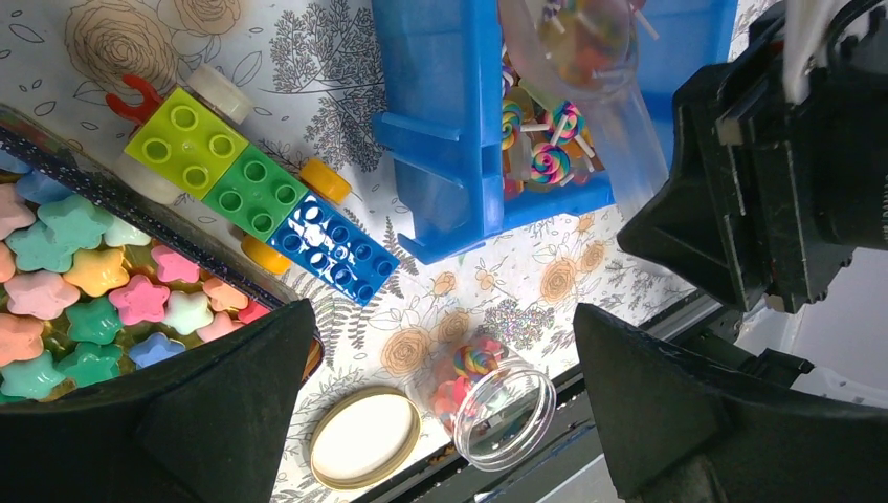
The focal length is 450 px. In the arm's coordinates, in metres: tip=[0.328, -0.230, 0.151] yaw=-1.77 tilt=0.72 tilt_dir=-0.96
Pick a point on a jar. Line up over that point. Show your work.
Jar: at (488, 395)
Where the gripper would land: (346, 237)
Error right in the picture ≈ 0.099 m
Error up in the picture ≈ -0.139 m
Picture right, in the arm's axes = (cos(yaw), sin(yaw)) = (cos(-1.77), sin(-1.77)) = (-0.198, -0.980)
Picture up, in the arm's axes = (-sin(yaw), cos(yaw)) = (0.980, -0.198)
Move = error right · picture right + error up · picture up = 0.099 · (-0.198, -0.980) + (-0.139) · (0.980, -0.198) = (-0.156, -0.069) m
New position = tip + move = (0.328, -0.230) + (-0.156, -0.069) = (0.172, -0.299) m
Distance to move = √((-0.156)² + (-0.069)²) = 0.171 m
Already lined up (within 0.02 m)? 0.171 ≥ 0.02, so no
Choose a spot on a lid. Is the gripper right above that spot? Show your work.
Lid: at (364, 437)
Where the gripper would land: (346, 237)
Error right in the picture ≈ 0.019 m
Error up in the picture ≈ -0.177 m
Picture right, in the arm's axes = (cos(yaw), sin(yaw)) = (cos(-1.77), sin(-1.77)) = (-0.198, -0.980)
Picture up, in the arm's axes = (-sin(yaw), cos(yaw)) = (0.980, -0.198)
Move = error right · picture right + error up · picture up = 0.019 · (-0.198, -0.980) + (-0.177) · (0.980, -0.198) = (-0.177, 0.016) m
New position = tip + move = (0.328, -0.230) + (-0.177, 0.016) = (0.151, -0.214) m
Distance to move = √((-0.177)² + 0.016²) = 0.178 m
Lined up (within 0.02 m)? 0.178 ≥ 0.02, so no
